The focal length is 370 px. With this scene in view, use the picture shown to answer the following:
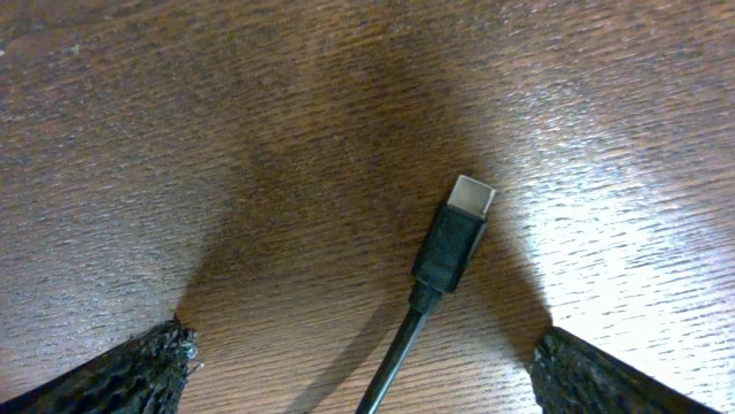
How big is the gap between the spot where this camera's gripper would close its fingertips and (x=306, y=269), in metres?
0.02

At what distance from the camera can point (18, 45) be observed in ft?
0.24

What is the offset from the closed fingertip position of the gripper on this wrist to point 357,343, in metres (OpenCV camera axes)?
(-0.001, 0.001, 0.004)

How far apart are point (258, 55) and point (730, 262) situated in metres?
0.12

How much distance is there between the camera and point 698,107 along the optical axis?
0.08m

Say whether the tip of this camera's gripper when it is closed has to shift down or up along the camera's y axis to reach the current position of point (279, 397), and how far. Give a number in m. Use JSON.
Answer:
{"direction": "down", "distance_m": 0.019}

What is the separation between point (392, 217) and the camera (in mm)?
86

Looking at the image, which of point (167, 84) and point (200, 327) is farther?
point (200, 327)

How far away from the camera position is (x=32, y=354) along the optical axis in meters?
0.10

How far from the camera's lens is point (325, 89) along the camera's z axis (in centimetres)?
7.7

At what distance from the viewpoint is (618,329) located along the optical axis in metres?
0.10

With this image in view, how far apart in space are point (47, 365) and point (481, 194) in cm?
12.5

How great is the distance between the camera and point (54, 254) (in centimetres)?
9.1

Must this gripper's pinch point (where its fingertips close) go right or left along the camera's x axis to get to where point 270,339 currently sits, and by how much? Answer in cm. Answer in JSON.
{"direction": "left", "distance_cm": 2.5}

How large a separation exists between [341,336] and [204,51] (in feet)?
0.24

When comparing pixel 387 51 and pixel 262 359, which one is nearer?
pixel 387 51

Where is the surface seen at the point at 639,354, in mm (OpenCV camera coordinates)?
(73, 39, 98)

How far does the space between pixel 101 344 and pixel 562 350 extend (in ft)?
0.39

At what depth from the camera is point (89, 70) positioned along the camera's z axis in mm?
76

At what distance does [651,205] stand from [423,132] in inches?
2.18

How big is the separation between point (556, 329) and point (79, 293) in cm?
12.0

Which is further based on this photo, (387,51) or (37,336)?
(37,336)

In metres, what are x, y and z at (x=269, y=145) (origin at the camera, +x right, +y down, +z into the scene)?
(-0.021, -0.013, 0.081)

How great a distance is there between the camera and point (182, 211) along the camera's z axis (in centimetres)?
8.6

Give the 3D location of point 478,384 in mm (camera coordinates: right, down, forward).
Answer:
(32, 49, 103)
